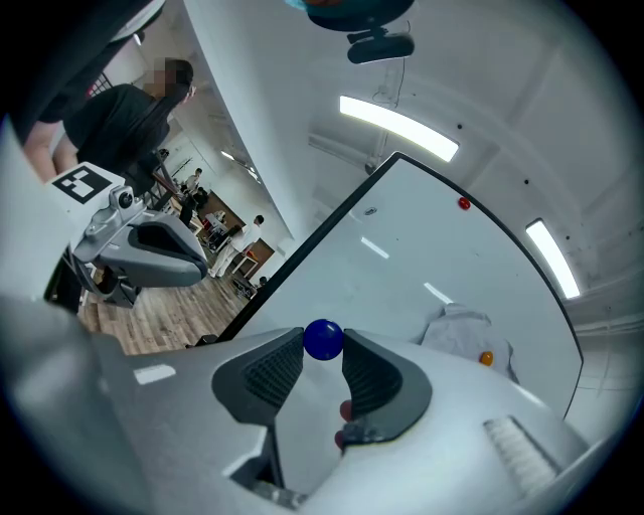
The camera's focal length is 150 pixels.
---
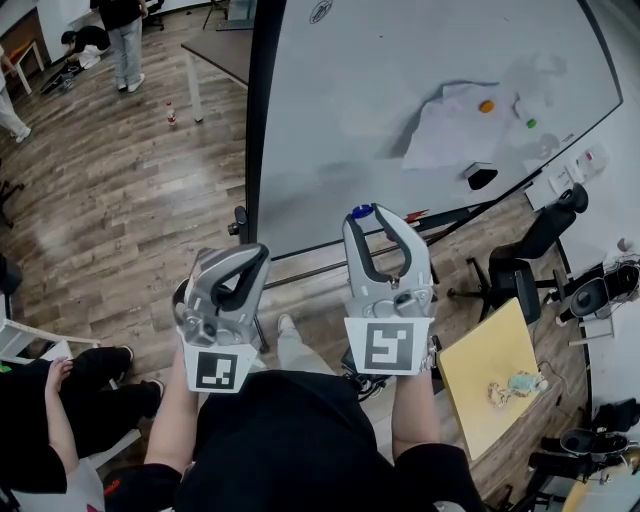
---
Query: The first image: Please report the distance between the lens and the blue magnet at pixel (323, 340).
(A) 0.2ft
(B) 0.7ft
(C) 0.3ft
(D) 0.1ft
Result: (C) 0.3ft
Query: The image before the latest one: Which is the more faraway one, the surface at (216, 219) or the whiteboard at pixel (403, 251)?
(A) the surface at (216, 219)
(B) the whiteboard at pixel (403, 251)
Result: (A) the surface at (216, 219)
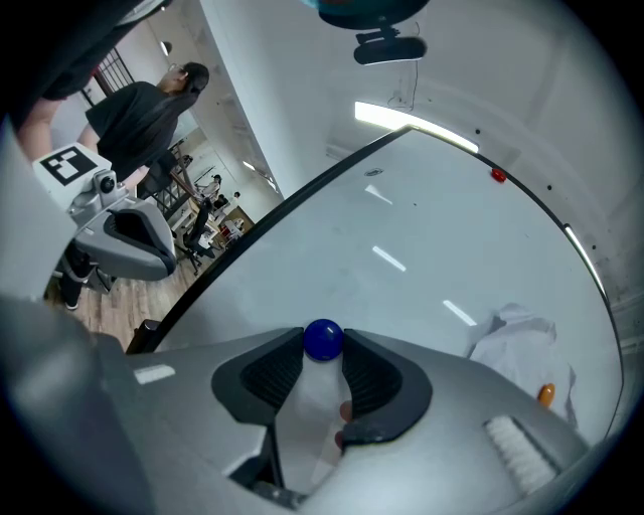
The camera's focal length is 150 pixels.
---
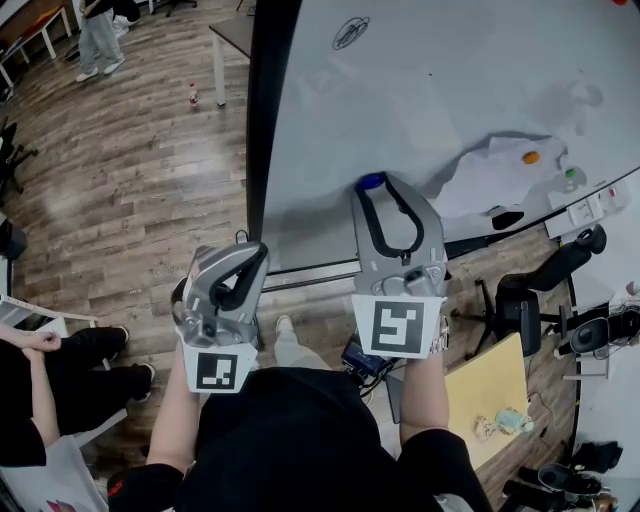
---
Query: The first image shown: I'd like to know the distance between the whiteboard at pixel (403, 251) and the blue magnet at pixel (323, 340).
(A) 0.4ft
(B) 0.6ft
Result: (B) 0.6ft
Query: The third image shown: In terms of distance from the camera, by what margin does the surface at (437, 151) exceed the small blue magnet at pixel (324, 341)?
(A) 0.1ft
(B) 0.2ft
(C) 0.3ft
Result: (C) 0.3ft
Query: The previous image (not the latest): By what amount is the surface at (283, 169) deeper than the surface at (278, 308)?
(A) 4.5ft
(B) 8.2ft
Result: (B) 8.2ft
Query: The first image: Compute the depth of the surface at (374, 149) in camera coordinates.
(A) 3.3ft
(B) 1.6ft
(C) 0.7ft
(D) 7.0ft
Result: (D) 7.0ft
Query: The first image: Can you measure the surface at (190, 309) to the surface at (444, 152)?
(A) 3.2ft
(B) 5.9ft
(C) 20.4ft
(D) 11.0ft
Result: (D) 11.0ft
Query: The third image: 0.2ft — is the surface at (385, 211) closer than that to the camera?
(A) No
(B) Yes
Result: (A) No
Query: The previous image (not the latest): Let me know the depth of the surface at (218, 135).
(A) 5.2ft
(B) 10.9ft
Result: (B) 10.9ft
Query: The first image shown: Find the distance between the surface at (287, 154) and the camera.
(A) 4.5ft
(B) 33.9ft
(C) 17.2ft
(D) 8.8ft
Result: (D) 8.8ft
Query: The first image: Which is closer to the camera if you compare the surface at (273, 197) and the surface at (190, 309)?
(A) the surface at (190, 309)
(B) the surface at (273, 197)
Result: (A) the surface at (190, 309)
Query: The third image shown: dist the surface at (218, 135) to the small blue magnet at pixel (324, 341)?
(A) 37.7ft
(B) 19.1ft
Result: (B) 19.1ft
